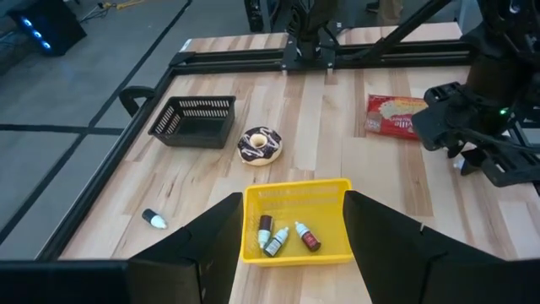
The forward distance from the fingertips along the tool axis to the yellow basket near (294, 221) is 26.4 cm.
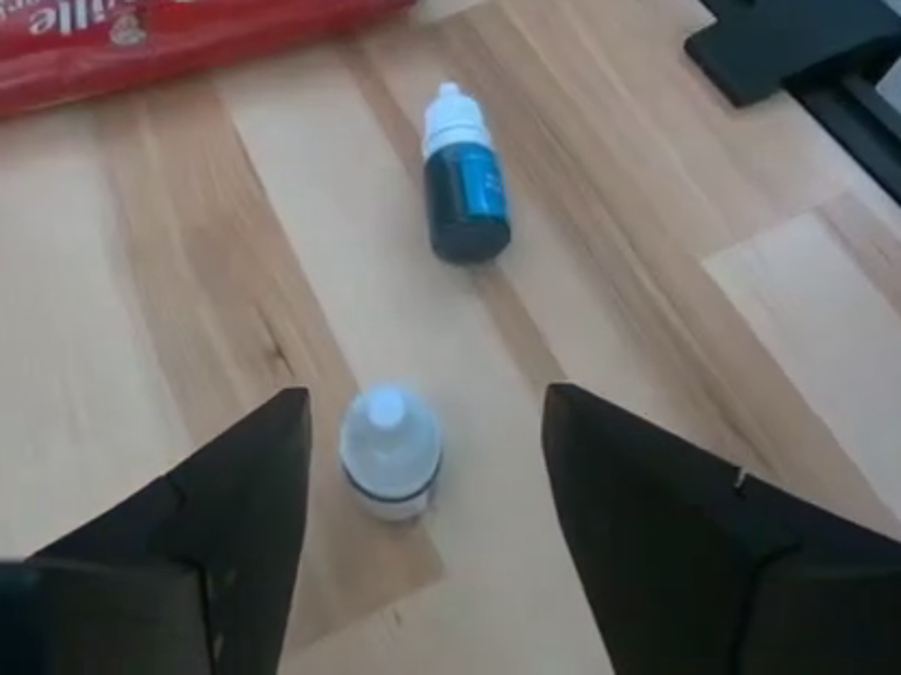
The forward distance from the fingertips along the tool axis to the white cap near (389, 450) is 1.4 cm.
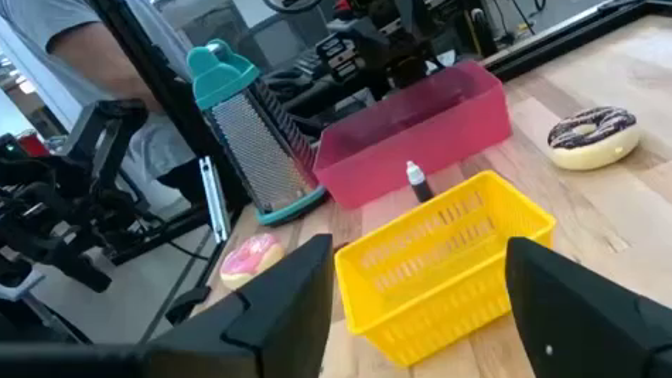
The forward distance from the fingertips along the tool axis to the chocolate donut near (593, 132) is 31.6 cm.
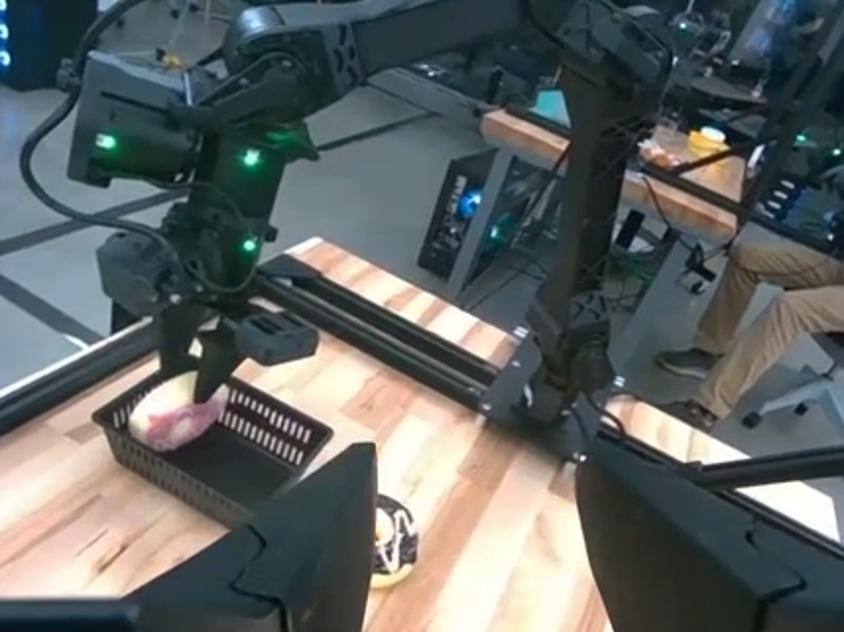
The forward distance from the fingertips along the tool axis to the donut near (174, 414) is 35.1 cm.
